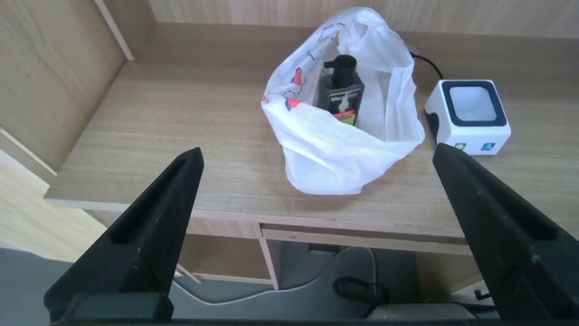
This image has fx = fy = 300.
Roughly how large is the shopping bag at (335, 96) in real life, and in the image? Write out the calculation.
Real size ≈ 23.0 cm
Edge pixels: (297, 48), (390, 166)
Apparent size = √((390 − 297)² + (166 − 48)²) = 150 px
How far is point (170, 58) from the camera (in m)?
0.610
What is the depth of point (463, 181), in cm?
10.7
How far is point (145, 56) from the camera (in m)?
0.613
